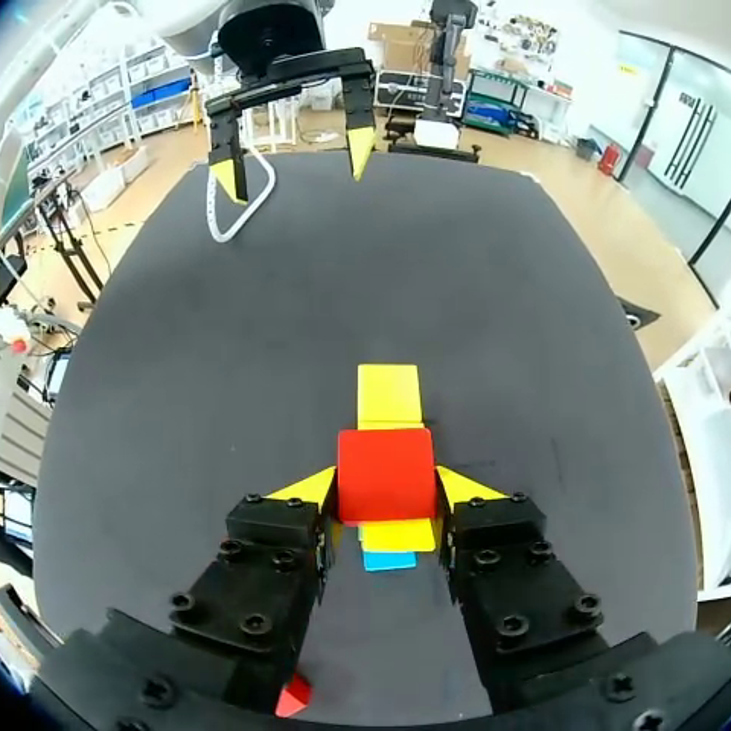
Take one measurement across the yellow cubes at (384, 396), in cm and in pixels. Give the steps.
Real size ≈ 3.1 cm
Opposite edges: (357, 396), (421, 396)
Size in the image = 421 - 357 = 64 px
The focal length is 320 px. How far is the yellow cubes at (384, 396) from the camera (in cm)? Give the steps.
Distance = focal length · real size / size in the image = 320 · 3.1 / 64 = 15.5 cm
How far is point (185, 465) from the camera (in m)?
0.196
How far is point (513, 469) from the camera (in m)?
0.228
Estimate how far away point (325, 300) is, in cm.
29.6
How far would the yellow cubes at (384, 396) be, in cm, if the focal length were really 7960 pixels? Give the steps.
Distance = focal length · real size / size in the image = 7960 · 3.1 / 64 = 385.6 cm
